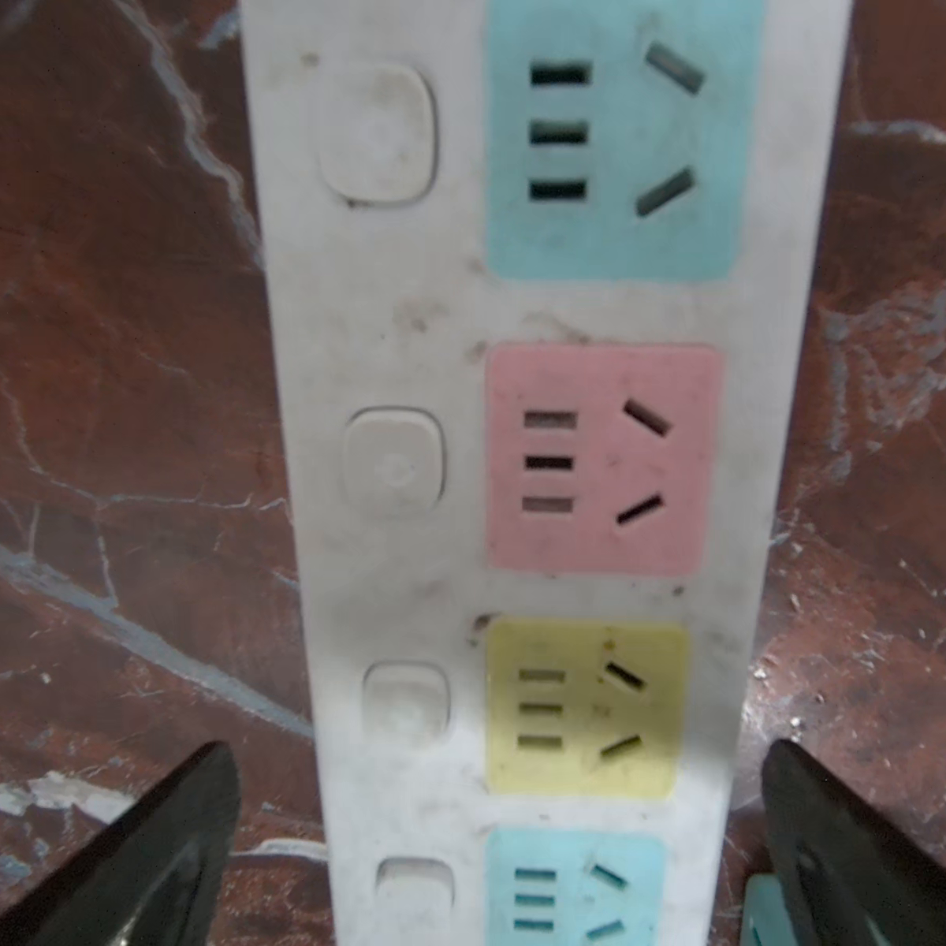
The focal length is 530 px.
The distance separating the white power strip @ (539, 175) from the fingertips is 9 centimetres.
